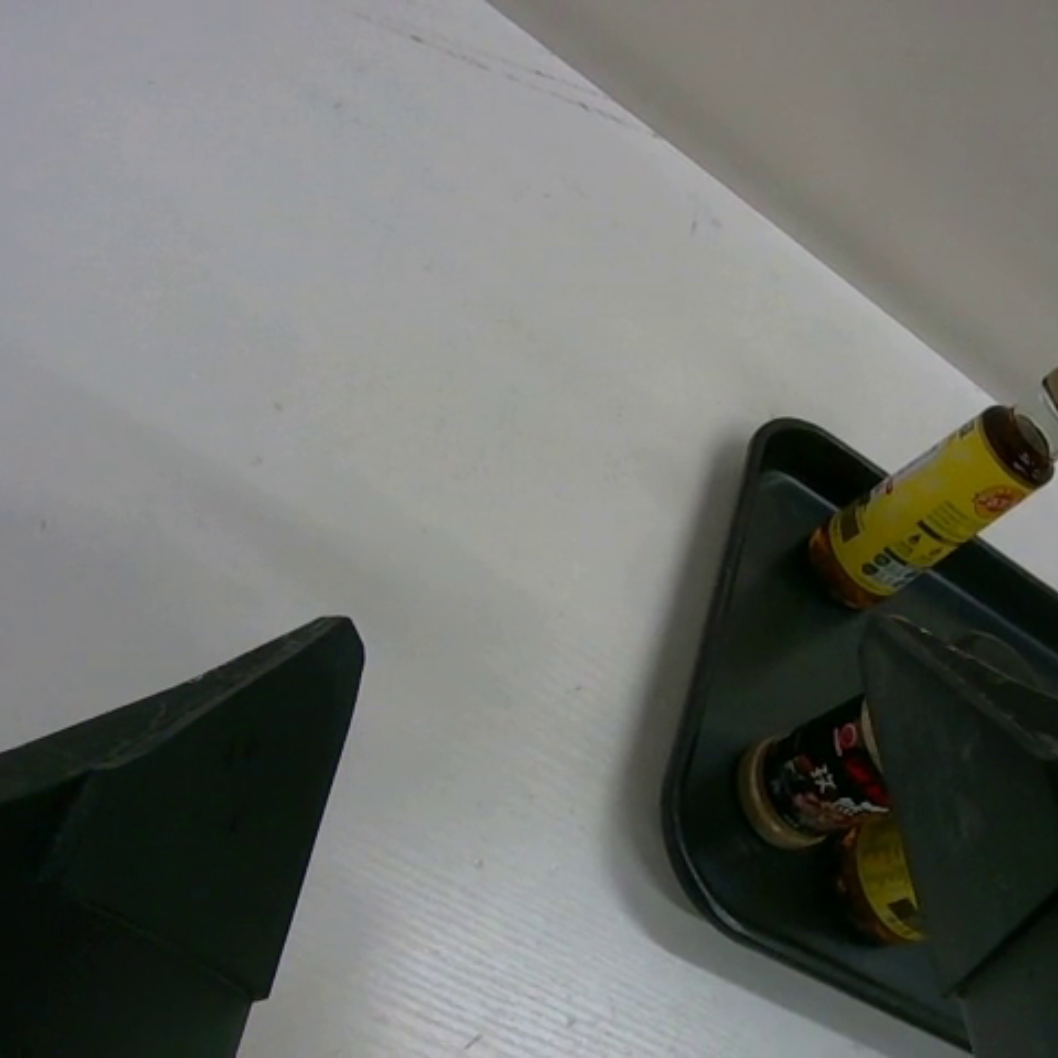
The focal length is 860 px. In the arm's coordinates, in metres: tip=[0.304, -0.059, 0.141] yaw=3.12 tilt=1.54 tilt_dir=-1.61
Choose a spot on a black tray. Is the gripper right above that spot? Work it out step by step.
Black tray: at (779, 649)
Going straight down, the gripper lands at: (368, 843)
Gap right in the picture ≈ 0.152 m
Gap up in the picture ≈ 0.104 m
Picture right, in the arm's axes = (cos(yaw), sin(yaw)) = (cos(3.12), sin(3.12)) = (-1.000, 0.022)
Picture up, in the arm's axes = (-sin(yaw), cos(yaw)) = (-0.022, -1.000)
Move = gap right · picture right + gap up · picture up = 0.152 · (-1.000, 0.022) + 0.104 · (-0.022, -1.000) = (-0.154, -0.101) m
New position = tip + move = (0.304, -0.059) + (-0.154, -0.101) = (0.150, -0.160) m
Length of the move = √((-0.154)² + (-0.101)²) = 0.184 m
Lined up (within 0.02 m)? 0.184 ≥ 0.02, so no
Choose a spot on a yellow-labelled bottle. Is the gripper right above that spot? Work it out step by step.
Yellow-labelled bottle: at (990, 463)
Going straight down, the gripper lands at: (368, 843)
Gap right in the picture ≈ 0.175 m
Gap up in the picture ≈ 0.141 m
Picture right, in the arm's axes = (cos(yaw), sin(yaw)) = (cos(3.12), sin(3.12)) = (-1.000, 0.022)
Picture up, in the arm's axes = (-sin(yaw), cos(yaw)) = (-0.022, -1.000)
Move = gap right · picture right + gap up · picture up = 0.175 · (-1.000, 0.022) + 0.141 · (-0.022, -1.000) = (-0.178, -0.137) m
New position = tip + move = (0.304, -0.059) + (-0.178, -0.137) = (0.126, -0.196) m
Length of the move = √((-0.178)² + (-0.137)²) = 0.225 m
Lined up (within 0.02 m)? 0.225 ≥ 0.02, so no
